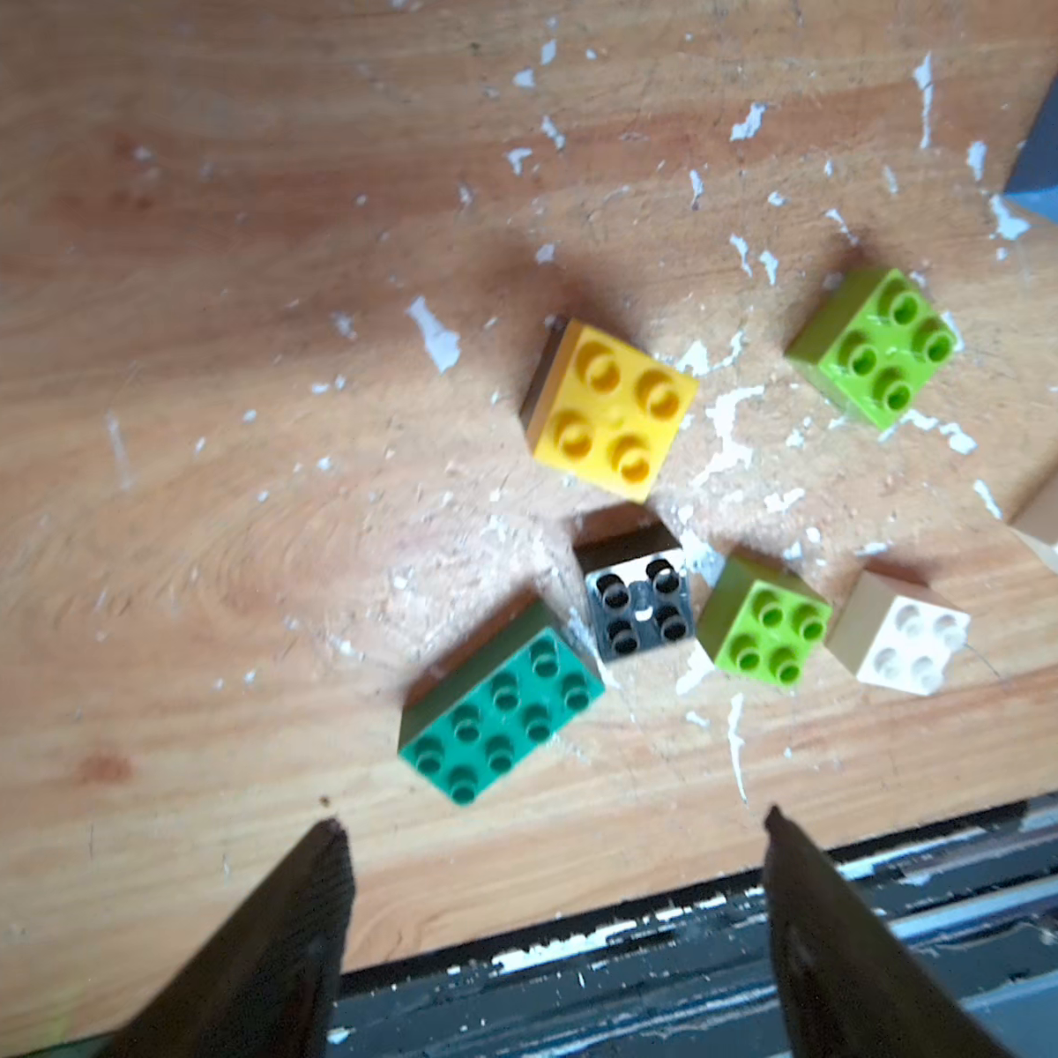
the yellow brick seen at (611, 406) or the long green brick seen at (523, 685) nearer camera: yellow brick
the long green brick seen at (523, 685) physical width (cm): 3.5
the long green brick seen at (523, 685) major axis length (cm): 6.3
